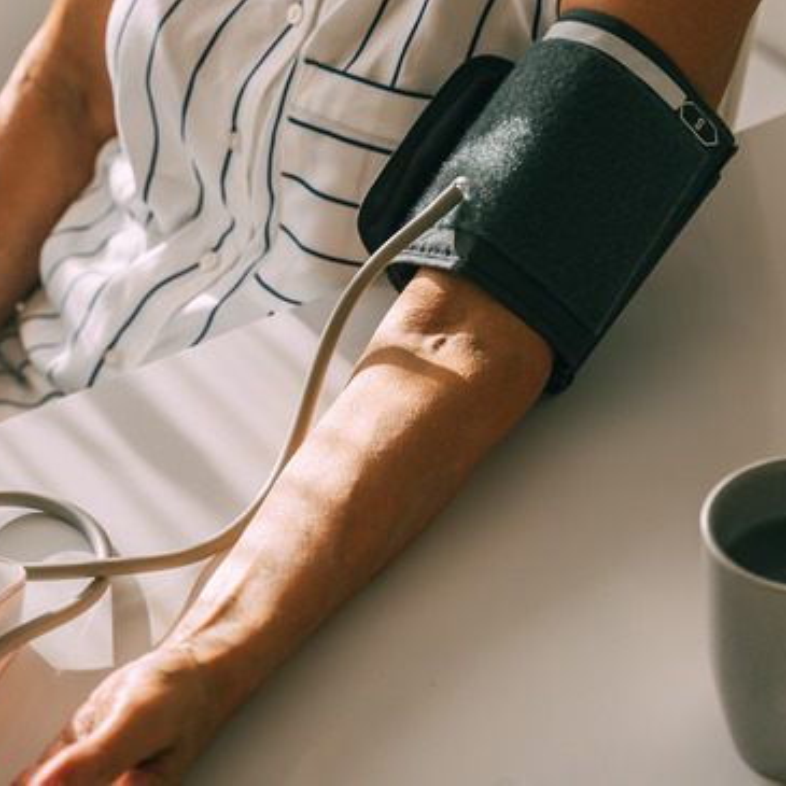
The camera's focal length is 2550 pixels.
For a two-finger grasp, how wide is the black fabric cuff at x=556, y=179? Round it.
~13 cm.
